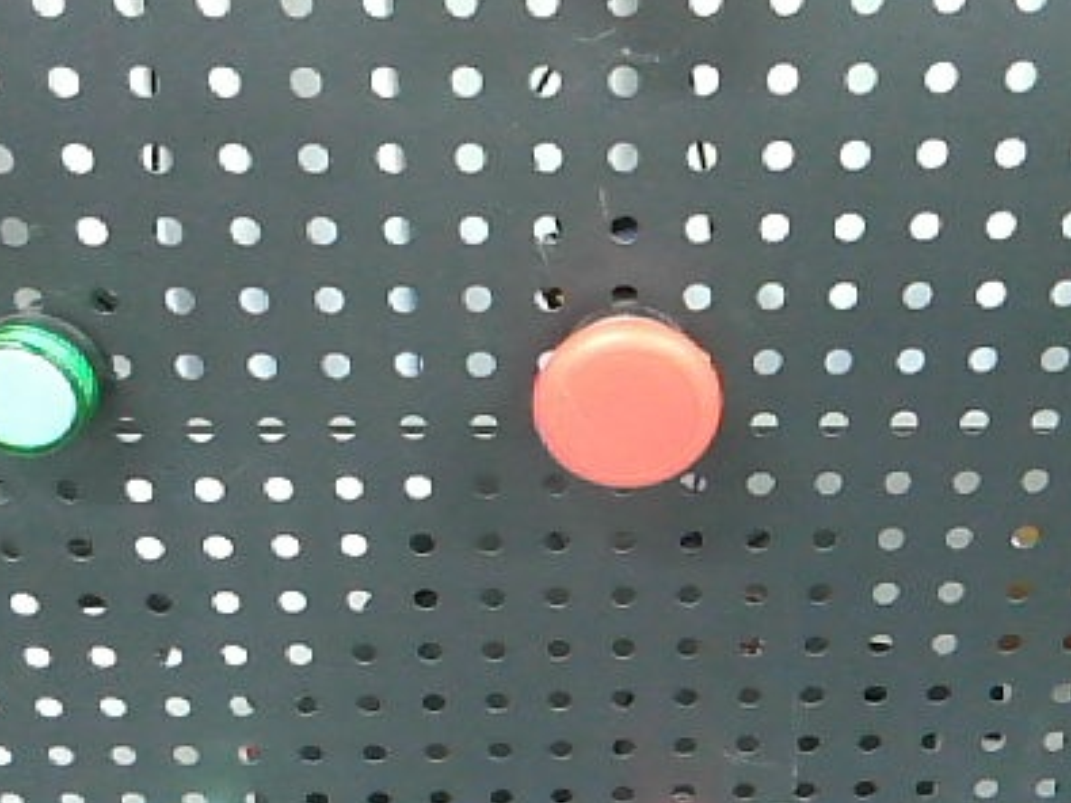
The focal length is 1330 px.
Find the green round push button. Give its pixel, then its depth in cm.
(23, 386), 28.1 cm
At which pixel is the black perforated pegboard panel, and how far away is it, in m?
(342, 429), 0.299 m
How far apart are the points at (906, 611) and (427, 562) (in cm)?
11.7
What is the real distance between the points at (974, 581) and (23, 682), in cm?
23.6
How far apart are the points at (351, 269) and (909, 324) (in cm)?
12.1
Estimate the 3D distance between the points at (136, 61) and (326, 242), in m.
0.05
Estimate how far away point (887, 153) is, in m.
0.27
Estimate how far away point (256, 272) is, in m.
0.28
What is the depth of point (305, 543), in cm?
31.2
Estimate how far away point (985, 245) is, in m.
0.28
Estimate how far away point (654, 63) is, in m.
0.26
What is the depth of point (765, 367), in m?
0.29
